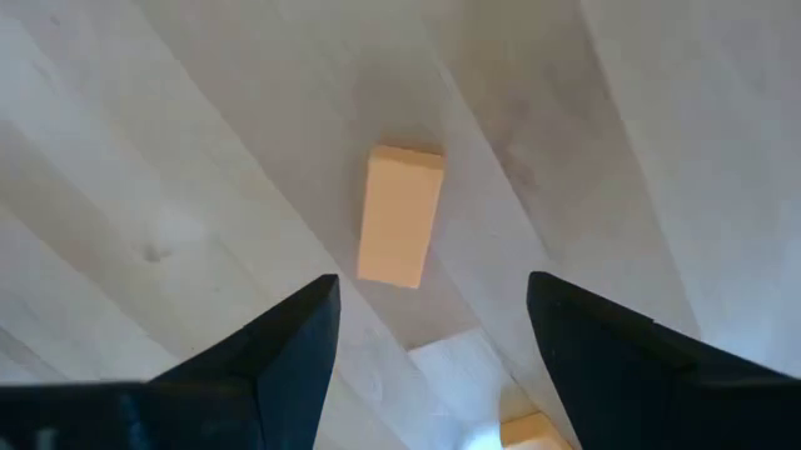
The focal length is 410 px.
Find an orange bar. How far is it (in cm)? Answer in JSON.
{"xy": [401, 215], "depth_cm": 16.8}
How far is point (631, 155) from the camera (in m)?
0.156
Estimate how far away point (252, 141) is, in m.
0.176
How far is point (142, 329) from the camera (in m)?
0.248
